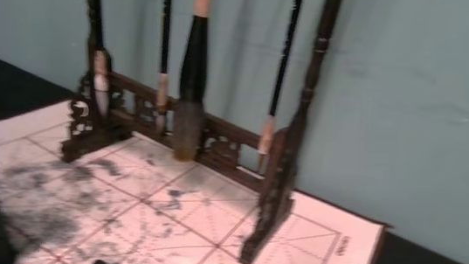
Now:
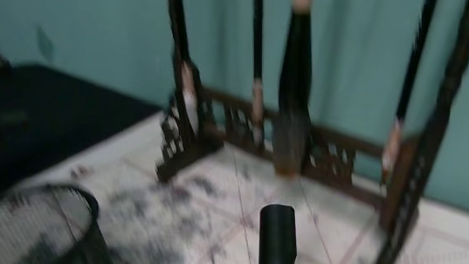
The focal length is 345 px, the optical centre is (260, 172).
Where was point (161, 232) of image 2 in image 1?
[58, 204]
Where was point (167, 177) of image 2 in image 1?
[71, 158]
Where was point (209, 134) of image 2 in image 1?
[117, 122]
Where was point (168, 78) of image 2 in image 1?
[83, 66]
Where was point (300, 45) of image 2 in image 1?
[198, 45]
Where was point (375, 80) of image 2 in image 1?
[268, 90]
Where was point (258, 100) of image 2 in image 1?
[163, 91]
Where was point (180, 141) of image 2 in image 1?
[88, 120]
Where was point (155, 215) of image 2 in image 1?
[53, 189]
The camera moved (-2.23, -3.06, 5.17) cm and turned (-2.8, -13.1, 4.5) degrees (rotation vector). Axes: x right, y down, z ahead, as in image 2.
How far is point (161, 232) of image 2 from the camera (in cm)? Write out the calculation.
Match in image 1: (58, 204)
Lens distortion: small
Without the rotation = (58, 204) rotated by (2.8, 13.1, -4.5) degrees = (155, 196)
Parallax in y = 196 - 232 = -36 px
Pixels from centre = 196 - 172 = 24 px
Depth = (focal length · move down - pixels from centre · move ahead) / parallax = (345 · (-3.06) - 24 · 5.17) / (-36) = (-1055.7 - 124.08) / (-36) = -1179.78 / (-36) = 32.8 cm
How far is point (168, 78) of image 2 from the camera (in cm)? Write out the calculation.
Match in image 1: (83, 66)
Lens distortion: small
Without the rotation = (83, 66) rotated by (2.8, 13.1, -4.5) degrees = (164, 68)
Parallax in y = 68 - 78 = -10 px
Pixels from centre = 68 - 172 = -104 px
Depth = (focal length · move down - pixels from centre · move ahead) / parallax = (345 · (-3.06) - (-104) · 5.17) / (-10) = (-1055.7 - (-537.68)) / (-10) = -518.02 / (-10) = 51.8 cm
